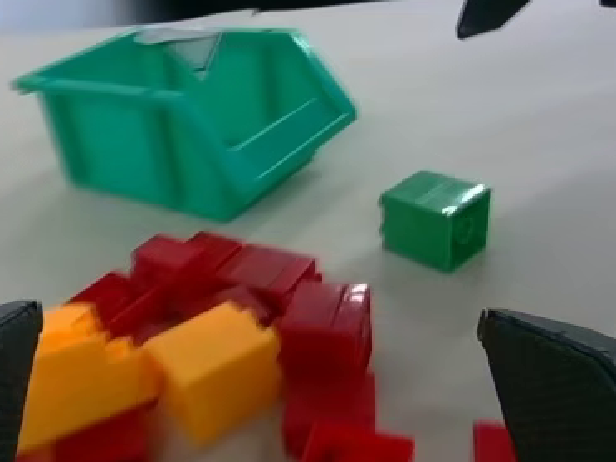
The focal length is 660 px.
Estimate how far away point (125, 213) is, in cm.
38.5
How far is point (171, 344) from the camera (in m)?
0.216
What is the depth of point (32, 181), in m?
0.444
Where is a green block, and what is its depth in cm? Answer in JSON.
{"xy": [435, 216], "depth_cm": 26.7}
